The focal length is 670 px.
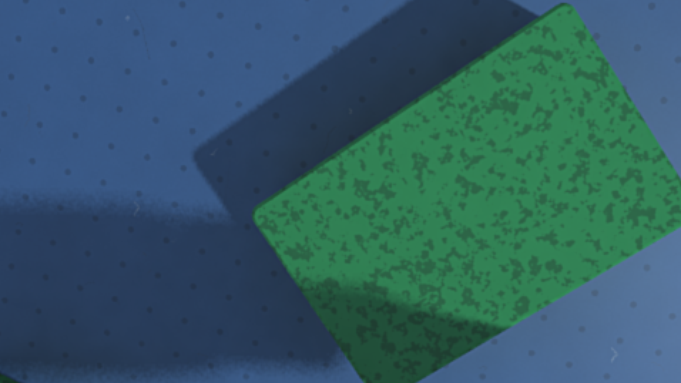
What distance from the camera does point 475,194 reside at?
0.171 m

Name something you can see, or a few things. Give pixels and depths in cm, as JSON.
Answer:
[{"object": "sponge", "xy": [476, 205], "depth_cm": 17.1}]

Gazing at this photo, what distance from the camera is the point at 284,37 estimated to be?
0.685ft

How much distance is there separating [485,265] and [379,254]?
0.028 metres

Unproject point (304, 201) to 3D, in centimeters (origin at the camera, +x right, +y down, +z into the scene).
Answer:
(-1.0, 0.3, 17.8)

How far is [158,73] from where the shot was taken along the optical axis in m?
0.216

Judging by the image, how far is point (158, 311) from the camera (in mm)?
227

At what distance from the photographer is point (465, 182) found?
0.561 feet

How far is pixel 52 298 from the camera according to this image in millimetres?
232

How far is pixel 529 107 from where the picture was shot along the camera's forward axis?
0.545ft

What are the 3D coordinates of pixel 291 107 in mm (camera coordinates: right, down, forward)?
(-15, -26, 211)

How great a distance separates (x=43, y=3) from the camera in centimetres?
21.9

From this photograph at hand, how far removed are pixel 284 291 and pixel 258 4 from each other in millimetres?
91

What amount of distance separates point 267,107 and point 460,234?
0.077m
